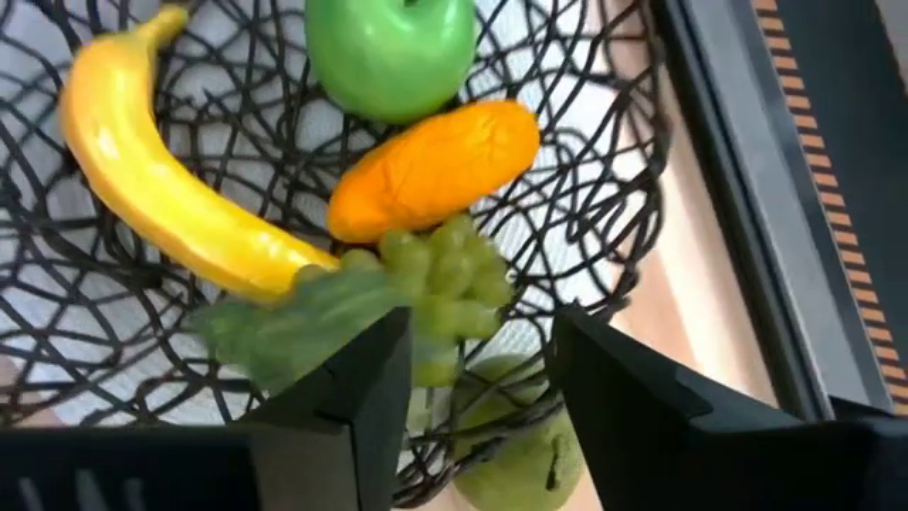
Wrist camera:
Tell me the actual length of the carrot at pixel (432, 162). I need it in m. 0.112
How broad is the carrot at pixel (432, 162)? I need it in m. 0.043
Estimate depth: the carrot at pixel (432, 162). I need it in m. 0.208
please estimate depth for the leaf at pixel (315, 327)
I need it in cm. 16.5
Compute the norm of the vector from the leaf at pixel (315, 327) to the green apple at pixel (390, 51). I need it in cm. 11.8
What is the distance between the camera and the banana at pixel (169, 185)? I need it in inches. 7.7
